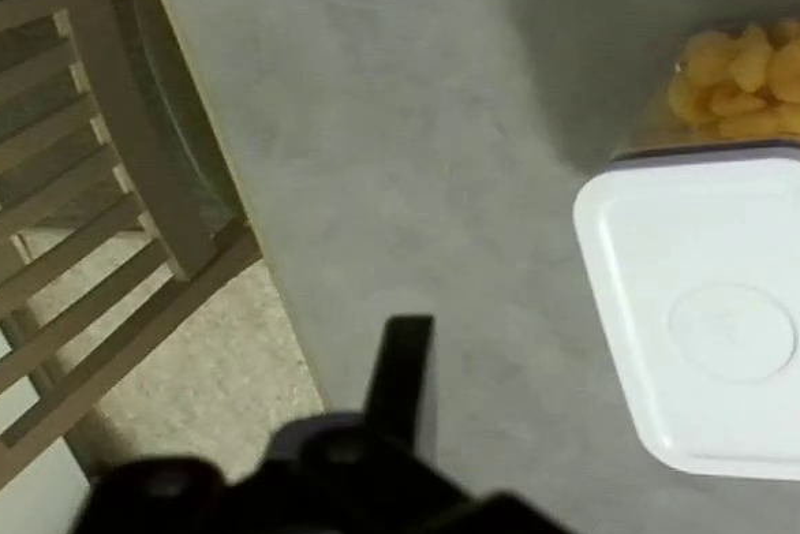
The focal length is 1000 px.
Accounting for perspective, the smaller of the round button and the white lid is the round button.
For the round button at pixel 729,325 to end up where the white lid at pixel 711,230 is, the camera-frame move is 1.1 centimetres left, 3.8 centimetres up and 2.2 centimetres back.
